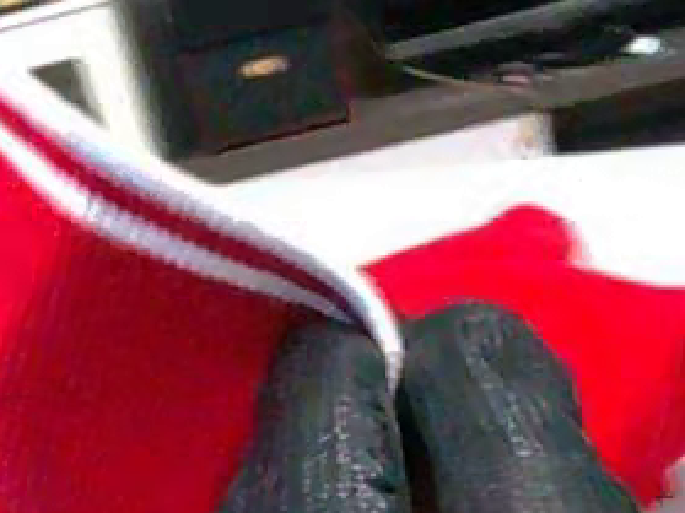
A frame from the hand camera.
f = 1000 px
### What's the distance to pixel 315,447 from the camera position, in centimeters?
6.9 centimeters

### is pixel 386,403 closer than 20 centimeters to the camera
yes

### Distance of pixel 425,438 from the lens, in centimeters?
7.7 centimeters

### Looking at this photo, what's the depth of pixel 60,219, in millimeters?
87 millimeters

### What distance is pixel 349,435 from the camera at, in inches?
2.8 inches

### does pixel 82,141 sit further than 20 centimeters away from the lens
no

